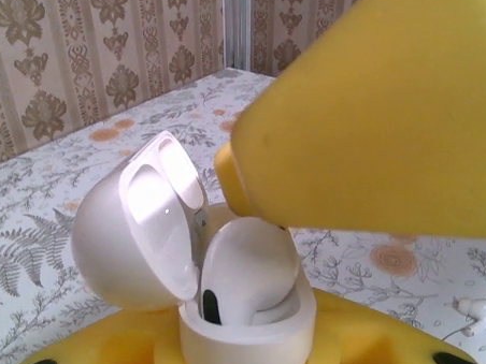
Between the lid at (x=141, y=220) and the spot at pixel (x=148, y=109), the one that lies farther from the camera is the spot at pixel (x=148, y=109).
The segment joining the lid at (x=141, y=220) and the spot at pixel (x=402, y=277) has a length of 0.341 meters.
The range from the camera to the white charging case at (x=243, y=354) is 0.056 meters.
The spot at pixel (x=293, y=340) and the spot at pixel (x=312, y=158) are 0.026 meters apart.
The z-distance from the camera to the spot at pixel (x=312, y=158) is 0.049 meters.
